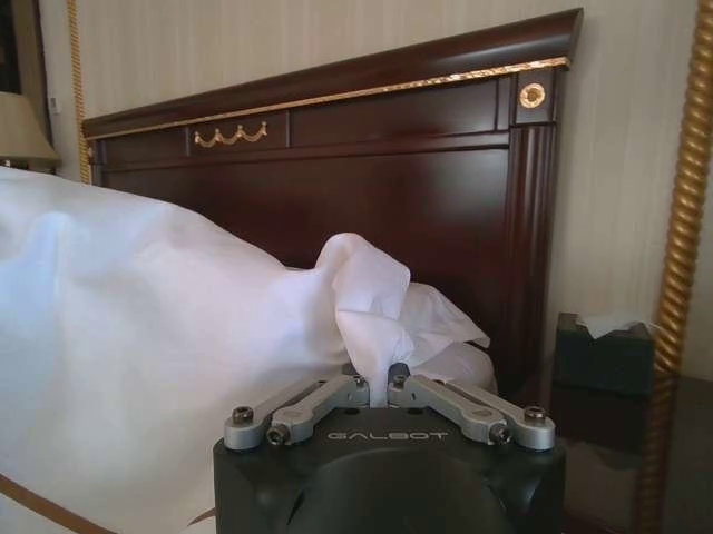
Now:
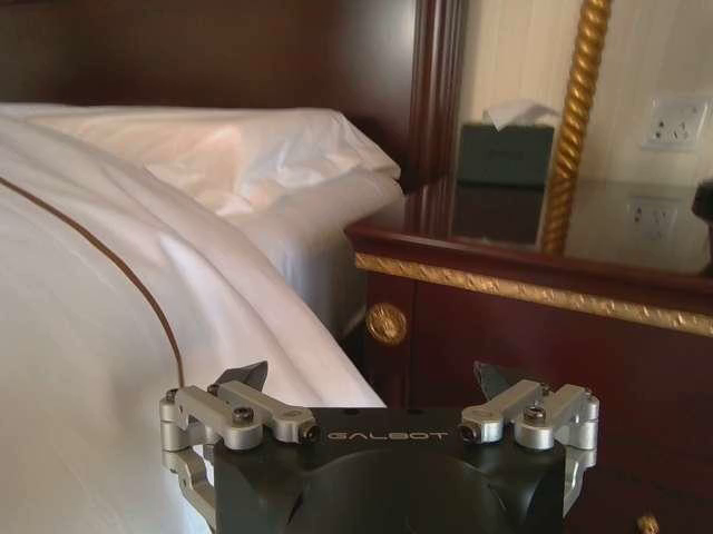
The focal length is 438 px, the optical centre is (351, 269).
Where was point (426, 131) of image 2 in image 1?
[516, 308]
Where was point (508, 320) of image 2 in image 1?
out of view
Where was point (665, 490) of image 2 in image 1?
out of view
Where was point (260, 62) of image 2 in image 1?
[360, 232]
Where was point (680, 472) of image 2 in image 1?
out of view
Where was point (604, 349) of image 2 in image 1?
out of view
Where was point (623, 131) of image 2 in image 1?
out of view
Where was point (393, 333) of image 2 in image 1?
out of view
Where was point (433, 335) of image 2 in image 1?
out of view
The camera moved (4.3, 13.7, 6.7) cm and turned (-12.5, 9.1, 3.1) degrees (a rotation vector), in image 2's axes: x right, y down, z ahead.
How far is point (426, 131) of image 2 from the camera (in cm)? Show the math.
Same point in image 1: (516, 308)
Lens distortion: small
Without the rotation = (516, 308) rotated by (12.5, -9.1, -3.1) degrees = (440, 205)
Parallax in y = 205 − 131 = 74 px
Pixels from centre = 205 − 269 = -64 px
Depth = (focal length × move down − pixels from centre × move ahead) ÷ parallax = (438 × 13.7 − (-64) × 6.7) ÷ 74 = (6000.6 − (-428.8)) ÷ 74 = 6429.4 ÷ 74 = 86.9 cm
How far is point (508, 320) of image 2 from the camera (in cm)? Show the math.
Same point in image 1: out of view, so can't triangulate
Depth ≈ 47.1 cm
